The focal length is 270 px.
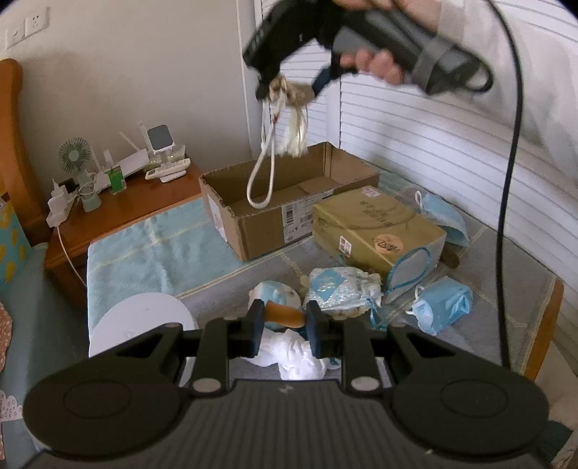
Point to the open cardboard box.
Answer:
[285, 202]

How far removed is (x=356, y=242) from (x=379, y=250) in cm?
3.0

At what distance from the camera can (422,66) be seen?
0.143m

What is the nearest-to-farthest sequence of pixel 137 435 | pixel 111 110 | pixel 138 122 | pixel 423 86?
1. pixel 137 435
2. pixel 423 86
3. pixel 111 110
4. pixel 138 122

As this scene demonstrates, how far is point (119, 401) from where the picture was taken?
1.81 inches

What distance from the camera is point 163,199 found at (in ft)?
1.974

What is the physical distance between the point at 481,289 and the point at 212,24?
106.9 centimetres

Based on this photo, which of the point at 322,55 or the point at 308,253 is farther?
the point at 322,55

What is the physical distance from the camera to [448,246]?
0.322 meters

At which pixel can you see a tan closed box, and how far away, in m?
[376, 227], 0.270 m

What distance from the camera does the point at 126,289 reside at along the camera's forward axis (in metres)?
0.304

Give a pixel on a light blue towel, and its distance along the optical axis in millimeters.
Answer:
(155,245), 369 millimeters

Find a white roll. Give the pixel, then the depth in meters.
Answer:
[141, 321], 0.185 meters

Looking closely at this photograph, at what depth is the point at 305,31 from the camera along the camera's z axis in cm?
18.5

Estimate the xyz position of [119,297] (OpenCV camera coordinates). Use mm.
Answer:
(-214, 72, 292)

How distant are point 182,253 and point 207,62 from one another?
2.626ft

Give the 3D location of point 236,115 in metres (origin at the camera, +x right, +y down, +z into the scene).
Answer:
(-0.192, -0.495, 0.957)

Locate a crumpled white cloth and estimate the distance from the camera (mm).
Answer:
[293, 355], 191 mm

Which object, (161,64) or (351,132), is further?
(161,64)

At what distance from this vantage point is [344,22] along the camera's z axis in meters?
0.164

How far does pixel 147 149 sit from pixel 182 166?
25.6cm

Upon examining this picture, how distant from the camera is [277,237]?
0.330 m
